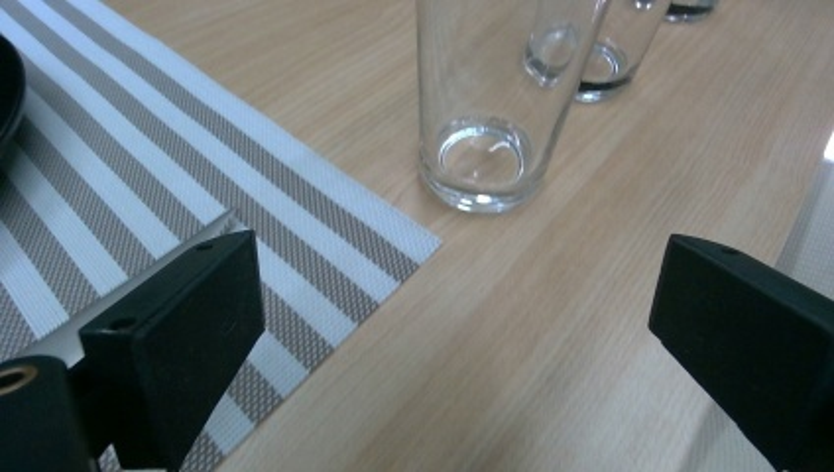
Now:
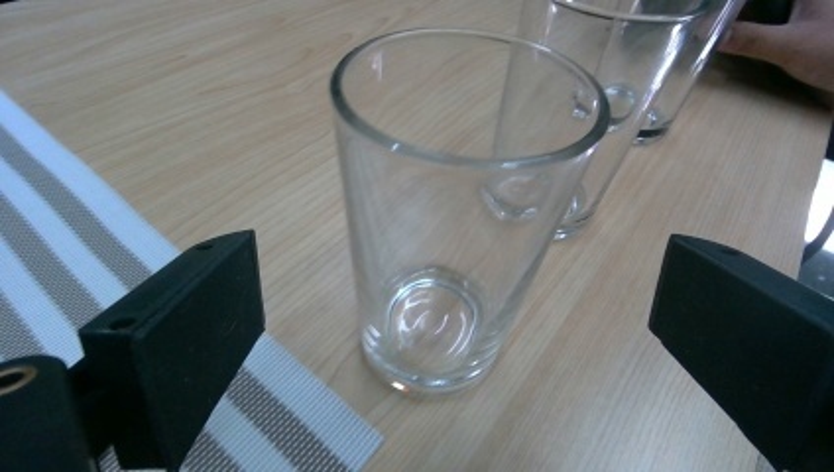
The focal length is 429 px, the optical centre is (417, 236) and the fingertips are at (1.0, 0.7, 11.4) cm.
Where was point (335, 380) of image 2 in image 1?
[398, 202]
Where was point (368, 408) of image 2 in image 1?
[428, 221]
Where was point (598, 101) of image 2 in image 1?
out of view
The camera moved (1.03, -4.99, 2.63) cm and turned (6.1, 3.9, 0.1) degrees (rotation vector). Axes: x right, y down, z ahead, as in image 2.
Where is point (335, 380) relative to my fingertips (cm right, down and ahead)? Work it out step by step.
Same point in image 1: (398, 202)
Lens distortion: small
With the camera's turn undone = (398, 202) rotated by (-6.1, -3.9, -0.1) degrees = (369, 248)
Disparity in y = 248 - 380 = -132 px
Pixels from centre = 248 - 236 = 12 px
Depth = (focal length · move down - pixels from centre · move ahead) / disparity = (429 · (-4.99) - 12 · 2.63) / (-132) = (-2140.71 - 31.56) / (-132) = -2172.27 / (-132) = 16.5 cm
Right of the camera = (x - centre x) · depth / focal length = (335 - 417) · 16.5 / 429 = -3.2 cm
Down from the camera = (y - centre y) · depth / focal length = (380 - 236) · 16.5 / 429 = 5.5 cm
Offset = (right, down, depth) - fingertips = (-3.2, 5.5, 16.5) - (1.0, 0.7, 11.4) = (-4.2, 4.8, 5.1) cm
Between the fingers? no
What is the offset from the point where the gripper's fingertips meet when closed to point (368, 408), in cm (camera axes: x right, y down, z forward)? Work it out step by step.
Same point in image 1: (428, 221)
Lens distortion: small
With the camera's turn undone = (428, 221) rotated by (-6.1, -3.9, -0.1) degrees = (399, 267)
Disparity in y = 267 - 408 = -141 px
Pixels from centre = 267 - 236 = 31 px
Depth = (focal length · move down - pixels from centre · move ahead) / disparity = (429 · (-4.99) - 31 · 2.63) / (-141) = (-2140.71 - 81.53) / (-141) = -2222.24 / (-141) = 15.8 cm
Right of the camera = (x - centre x) · depth / focal length = (368 - 417) · 15.8 / 429 = -1.8 cm
Down from the camera = (y - centre y) · depth / focal length = (408 - 236) · 15.8 / 429 = 6.3 cm
Offset = (right, down, depth) - fingertips = (-1.8, 6.3, 15.8) - (1.0, 0.7, 11.4) = (-2.8, 5.6, 4.4) cm
Between the fingers? no
